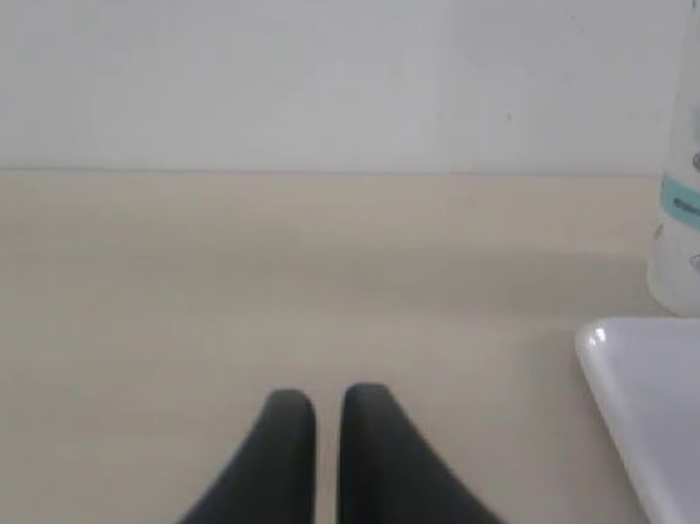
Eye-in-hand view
i need the depth for the spot at (438,447)
Roughly 41.7 cm

I'd like the distance from the camera to the spot at (384,288).
Roughly 54.6 cm

Checking: how far is the spot at (440,317) from my camera right now?
Roughly 51.8 cm

